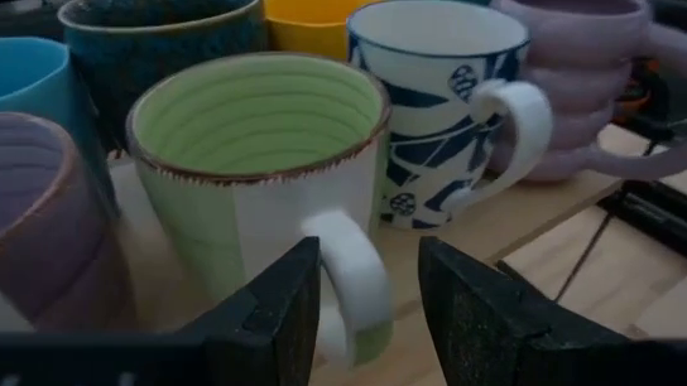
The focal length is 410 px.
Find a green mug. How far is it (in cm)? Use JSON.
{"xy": [255, 131], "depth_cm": 18.3}
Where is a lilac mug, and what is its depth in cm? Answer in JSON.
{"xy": [592, 28], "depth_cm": 19.8}
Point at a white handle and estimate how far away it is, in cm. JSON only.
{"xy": [517, 96], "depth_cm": 16.2}
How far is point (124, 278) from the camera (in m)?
0.140
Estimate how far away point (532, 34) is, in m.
0.209
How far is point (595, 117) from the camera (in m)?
0.231
